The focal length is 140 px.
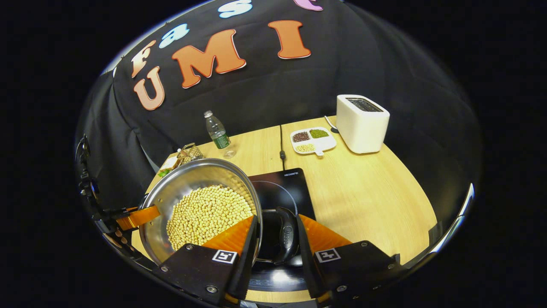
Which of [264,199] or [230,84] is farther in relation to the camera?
[230,84]

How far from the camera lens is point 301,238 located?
9.5 centimetres

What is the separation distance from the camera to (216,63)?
434 millimetres

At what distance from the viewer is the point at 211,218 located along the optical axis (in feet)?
0.683

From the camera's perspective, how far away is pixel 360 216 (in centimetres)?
19.1

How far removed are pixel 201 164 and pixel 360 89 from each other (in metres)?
0.770

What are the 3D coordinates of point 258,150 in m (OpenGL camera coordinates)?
(-0.051, 0.024, -0.433)

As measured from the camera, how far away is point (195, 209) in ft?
0.737

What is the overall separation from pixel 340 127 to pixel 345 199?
0.266m

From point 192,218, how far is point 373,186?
1.236 feet

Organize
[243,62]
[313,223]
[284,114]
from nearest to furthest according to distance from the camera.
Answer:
[313,223], [243,62], [284,114]

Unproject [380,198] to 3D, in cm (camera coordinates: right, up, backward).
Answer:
(21.3, -9.4, -20.1)

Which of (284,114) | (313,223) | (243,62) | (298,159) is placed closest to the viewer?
(313,223)

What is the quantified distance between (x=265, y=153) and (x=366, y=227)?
34.6 cm

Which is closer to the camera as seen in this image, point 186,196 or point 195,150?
point 186,196

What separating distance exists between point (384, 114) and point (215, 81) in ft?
2.190

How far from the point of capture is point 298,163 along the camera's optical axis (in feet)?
1.132

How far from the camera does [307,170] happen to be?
31.6cm

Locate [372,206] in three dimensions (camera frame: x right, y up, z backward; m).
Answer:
(0.188, -0.107, -0.195)

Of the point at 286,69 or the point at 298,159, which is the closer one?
the point at 298,159

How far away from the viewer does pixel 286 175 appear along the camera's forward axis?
280 mm

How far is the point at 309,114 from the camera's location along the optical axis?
2.082 feet

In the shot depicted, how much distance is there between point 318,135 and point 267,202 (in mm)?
282
